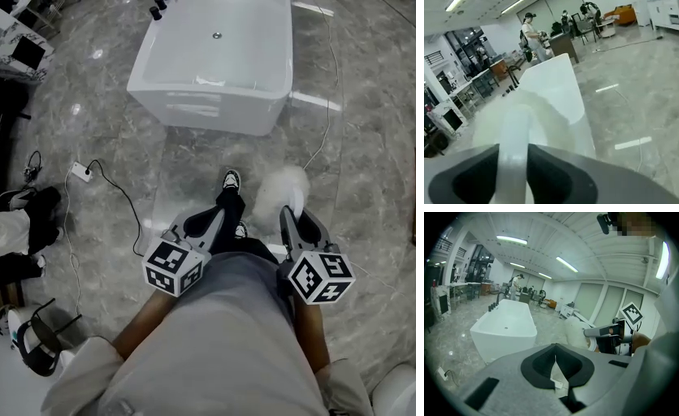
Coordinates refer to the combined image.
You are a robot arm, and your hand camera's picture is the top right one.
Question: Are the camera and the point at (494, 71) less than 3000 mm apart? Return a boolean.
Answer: False

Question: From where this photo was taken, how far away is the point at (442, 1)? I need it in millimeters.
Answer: Its depth is about 1464 mm.

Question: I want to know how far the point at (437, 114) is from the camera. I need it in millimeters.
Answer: Approximately 1649 mm.

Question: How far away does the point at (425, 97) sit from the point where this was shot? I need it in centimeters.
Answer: 192.2 cm.

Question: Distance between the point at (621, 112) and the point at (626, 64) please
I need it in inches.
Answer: Close to 43.3 in.

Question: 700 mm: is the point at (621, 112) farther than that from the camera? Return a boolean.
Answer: True

